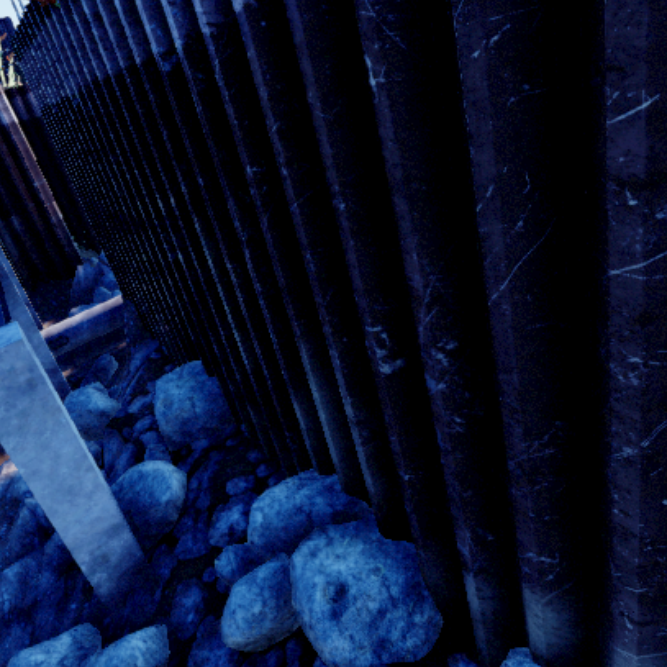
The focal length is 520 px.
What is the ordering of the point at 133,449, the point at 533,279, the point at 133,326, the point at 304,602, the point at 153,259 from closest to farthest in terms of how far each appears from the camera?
the point at 533,279
the point at 304,602
the point at 153,259
the point at 133,449
the point at 133,326

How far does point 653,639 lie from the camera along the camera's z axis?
8.37 ft

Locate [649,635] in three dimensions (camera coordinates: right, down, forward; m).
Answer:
(1.37, 1.31, 2.54)

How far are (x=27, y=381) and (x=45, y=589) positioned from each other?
3.99 m

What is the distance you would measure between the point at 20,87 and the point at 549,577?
23210 mm

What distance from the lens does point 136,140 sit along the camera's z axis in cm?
524

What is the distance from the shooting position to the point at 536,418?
245 cm

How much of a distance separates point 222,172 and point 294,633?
13.3 ft

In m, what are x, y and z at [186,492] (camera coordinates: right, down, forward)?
(-1.95, 2.05, 6.87)

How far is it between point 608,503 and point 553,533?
56cm

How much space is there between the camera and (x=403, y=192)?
7.67 feet

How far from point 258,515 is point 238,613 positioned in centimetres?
82

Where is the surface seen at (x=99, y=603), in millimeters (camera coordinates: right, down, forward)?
(-2899, 3290, 6491)

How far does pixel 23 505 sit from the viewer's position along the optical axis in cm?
806

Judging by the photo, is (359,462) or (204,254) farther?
(204,254)

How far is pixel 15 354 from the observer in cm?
473

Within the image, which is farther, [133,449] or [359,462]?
[133,449]

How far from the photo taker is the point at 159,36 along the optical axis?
3.70m

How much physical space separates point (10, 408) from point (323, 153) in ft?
13.4

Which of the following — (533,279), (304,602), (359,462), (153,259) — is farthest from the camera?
(153,259)

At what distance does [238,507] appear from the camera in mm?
6379

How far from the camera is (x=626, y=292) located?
1.74 metres

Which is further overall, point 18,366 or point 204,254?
point 204,254
